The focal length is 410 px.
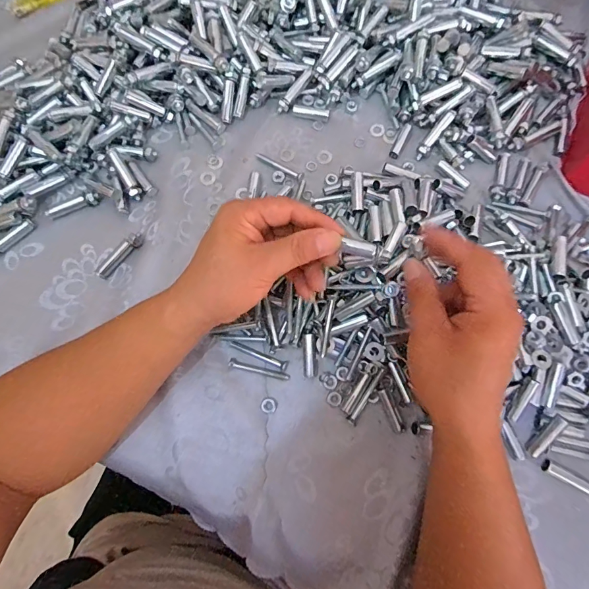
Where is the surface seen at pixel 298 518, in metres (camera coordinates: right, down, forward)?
(0.004, 0.191, 0.345)

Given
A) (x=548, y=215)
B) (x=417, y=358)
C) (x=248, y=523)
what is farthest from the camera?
(x=548, y=215)

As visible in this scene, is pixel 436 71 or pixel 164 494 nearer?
pixel 164 494

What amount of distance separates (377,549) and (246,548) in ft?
0.361

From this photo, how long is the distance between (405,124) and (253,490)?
39.2 centimetres

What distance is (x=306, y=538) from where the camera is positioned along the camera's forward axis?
0.342 metres

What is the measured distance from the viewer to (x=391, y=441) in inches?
14.04

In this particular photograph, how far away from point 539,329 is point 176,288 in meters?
0.309

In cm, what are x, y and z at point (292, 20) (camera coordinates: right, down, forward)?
(-0.3, -31.4, 46.5)

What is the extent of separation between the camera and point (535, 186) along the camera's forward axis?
417mm

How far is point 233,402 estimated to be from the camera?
14.41 inches

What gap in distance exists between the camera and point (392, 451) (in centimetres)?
35.5

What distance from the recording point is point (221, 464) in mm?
354

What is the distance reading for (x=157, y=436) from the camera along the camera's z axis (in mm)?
357

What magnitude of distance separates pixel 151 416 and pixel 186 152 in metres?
0.271

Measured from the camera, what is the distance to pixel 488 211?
409mm

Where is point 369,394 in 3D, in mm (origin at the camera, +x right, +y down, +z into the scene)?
(67, 89, 359)

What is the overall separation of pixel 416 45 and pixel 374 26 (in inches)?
2.14

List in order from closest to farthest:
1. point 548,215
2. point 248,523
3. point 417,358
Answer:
point 417,358
point 248,523
point 548,215

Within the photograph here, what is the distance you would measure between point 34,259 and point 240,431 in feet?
0.879

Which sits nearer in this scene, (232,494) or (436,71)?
(232,494)

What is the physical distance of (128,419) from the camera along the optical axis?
1.112 feet

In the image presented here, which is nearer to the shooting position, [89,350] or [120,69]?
[89,350]
